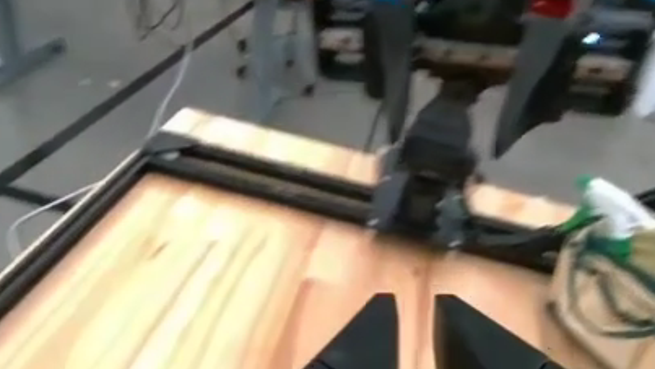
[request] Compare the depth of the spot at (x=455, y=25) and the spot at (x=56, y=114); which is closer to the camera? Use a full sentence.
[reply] Depth-wise, of the spot at (x=455, y=25) and the spot at (x=56, y=114), the nearer is the spot at (x=455, y=25).
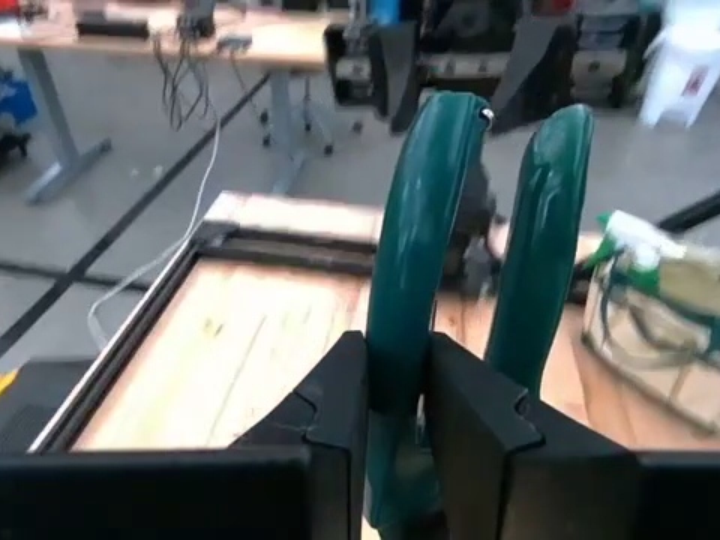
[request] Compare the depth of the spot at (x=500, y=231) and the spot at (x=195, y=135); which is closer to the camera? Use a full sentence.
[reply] Depth-wise, of the spot at (x=500, y=231) and the spot at (x=195, y=135), the nearer is the spot at (x=500, y=231).
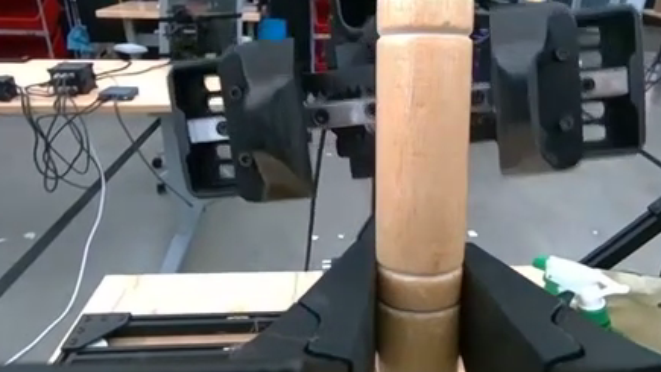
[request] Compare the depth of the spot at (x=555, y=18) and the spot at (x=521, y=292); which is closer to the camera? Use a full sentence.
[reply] Depth-wise, of the spot at (x=555, y=18) and the spot at (x=521, y=292), the nearer is the spot at (x=521, y=292).
